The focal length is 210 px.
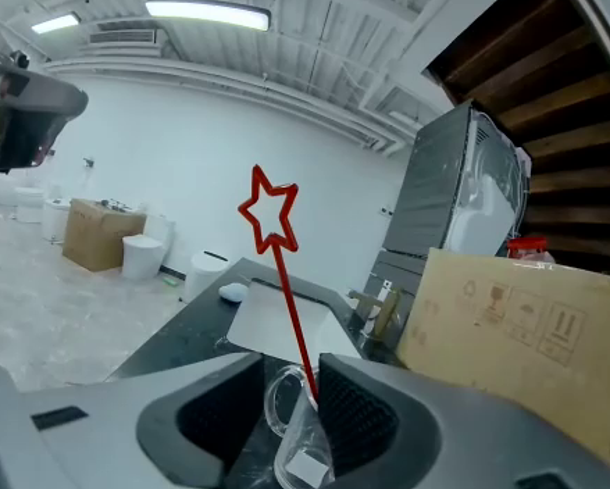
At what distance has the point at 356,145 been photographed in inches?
107.90

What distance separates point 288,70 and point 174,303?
298.5 cm

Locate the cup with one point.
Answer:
(298, 439)

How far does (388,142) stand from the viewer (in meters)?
2.477

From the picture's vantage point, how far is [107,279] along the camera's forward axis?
161.3 centimetres

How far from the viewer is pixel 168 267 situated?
2443 millimetres

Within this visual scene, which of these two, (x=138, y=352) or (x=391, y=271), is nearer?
(x=138, y=352)

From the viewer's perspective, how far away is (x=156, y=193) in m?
2.342

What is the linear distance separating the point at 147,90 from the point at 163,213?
6.318 ft

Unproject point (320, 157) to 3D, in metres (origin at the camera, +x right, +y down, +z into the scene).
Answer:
(0.210, -1.162, 2.676)

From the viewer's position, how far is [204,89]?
7.351ft

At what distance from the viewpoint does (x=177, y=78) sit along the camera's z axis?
7.162 ft

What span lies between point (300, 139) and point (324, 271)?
5.911ft

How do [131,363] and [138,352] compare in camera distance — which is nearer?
[131,363]

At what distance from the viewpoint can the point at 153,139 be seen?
2.275 metres

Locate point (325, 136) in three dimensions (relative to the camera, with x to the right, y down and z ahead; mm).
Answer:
(293, -1466, 2664)

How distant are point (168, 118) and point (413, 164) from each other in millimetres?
3025

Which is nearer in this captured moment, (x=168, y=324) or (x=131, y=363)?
(x=131, y=363)
